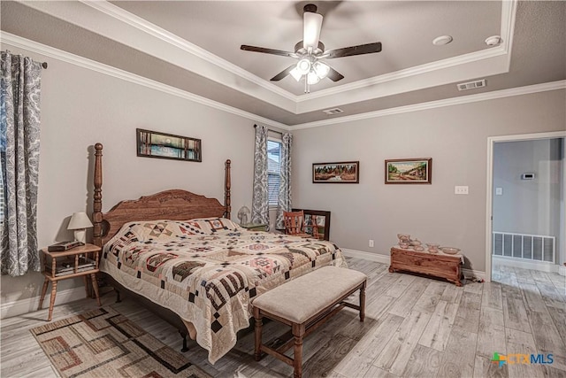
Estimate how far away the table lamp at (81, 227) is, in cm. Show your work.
Opposite edges: (85, 212), (74, 239)
Actual size ≈ 32.1 cm
Apparent size = sqrt((85 - 74)^2 + (239 - 212)^2) = 29 px
Focal length ≈ 280 px
Depth = focal length * actual size / apparent size = 280 * 32.1 / 29 = 309.9 cm
